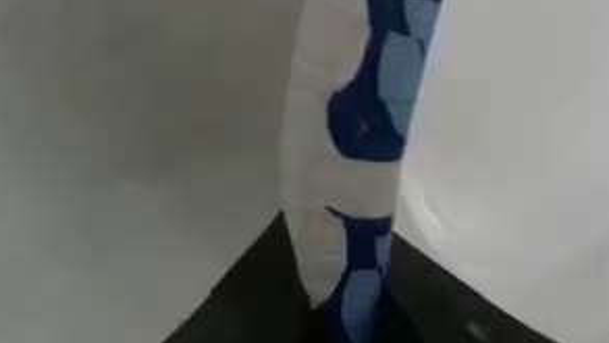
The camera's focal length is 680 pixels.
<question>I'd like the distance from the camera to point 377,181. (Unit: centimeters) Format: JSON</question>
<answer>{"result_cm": 7.7}</answer>
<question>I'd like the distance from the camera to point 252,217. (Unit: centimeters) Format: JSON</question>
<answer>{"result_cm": 14.7}</answer>
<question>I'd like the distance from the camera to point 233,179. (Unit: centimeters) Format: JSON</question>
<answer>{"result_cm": 14.1}</answer>
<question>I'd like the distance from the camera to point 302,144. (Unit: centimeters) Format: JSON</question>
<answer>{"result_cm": 7.8}</answer>
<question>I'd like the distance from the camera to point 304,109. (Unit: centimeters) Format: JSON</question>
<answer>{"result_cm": 7.7}</answer>
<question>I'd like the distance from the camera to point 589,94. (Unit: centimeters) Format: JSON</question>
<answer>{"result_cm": 16.0}</answer>
